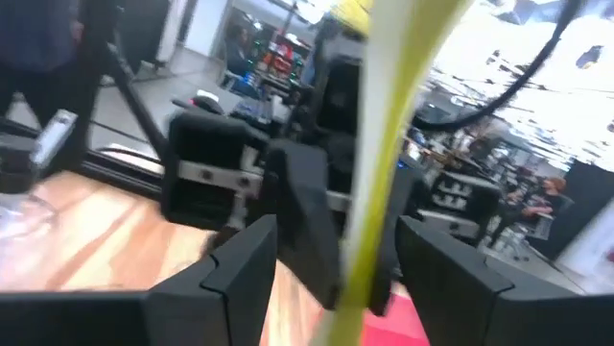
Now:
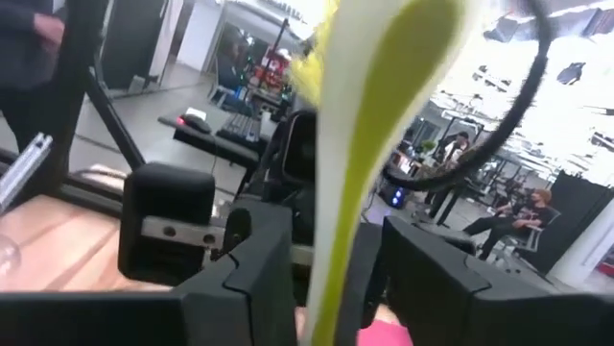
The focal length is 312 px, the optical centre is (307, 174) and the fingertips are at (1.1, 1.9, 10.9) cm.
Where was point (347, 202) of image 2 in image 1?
[392, 116]
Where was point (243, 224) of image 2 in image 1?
[279, 164]
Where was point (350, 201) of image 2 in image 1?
[394, 116]
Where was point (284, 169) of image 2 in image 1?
[316, 117]
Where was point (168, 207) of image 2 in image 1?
[206, 151]
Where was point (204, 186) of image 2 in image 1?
[240, 131]
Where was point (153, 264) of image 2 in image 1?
[190, 208]
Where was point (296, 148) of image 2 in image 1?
[328, 98]
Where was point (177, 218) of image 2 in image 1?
[212, 164]
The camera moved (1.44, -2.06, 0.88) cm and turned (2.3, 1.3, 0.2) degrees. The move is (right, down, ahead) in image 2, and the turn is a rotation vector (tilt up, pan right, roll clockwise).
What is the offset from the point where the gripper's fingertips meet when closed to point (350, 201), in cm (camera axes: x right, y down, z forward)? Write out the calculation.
In image 1: (394, 116)
Lens distortion: small
Corrected for the turn = (394, 116) rotated by (-2.3, -1.3, -0.2) degrees = (386, 129)
Disparity in y = 129 - 201 = -72 px
Pixels from centre = 129 - 174 = -45 px
Depth = (focal length × move down - pixels from centre × move ahead) / disparity = (312 × (-2.06) - (-45) × 0.88) / (-72) = (-642.72 - (-39.6)) / (-72) = -603.12 / (-72) = 8.4 cm
Right of the camera = (x - centre x) × depth / focal length = (350 - 307) × 8.4 / 312 = 1.2 cm
Down from the camera = (y - centre y) × depth / focal length = (201 - 174) × 8.4 / 312 = 0.7 cm
From the fingertips = (right, down, depth) - fingertips = (1.2, 0.7, 8.4) - (1.1, 1.9, 10.9) = (0.1, -1.2, -2.5) cm
Between the fingers? no
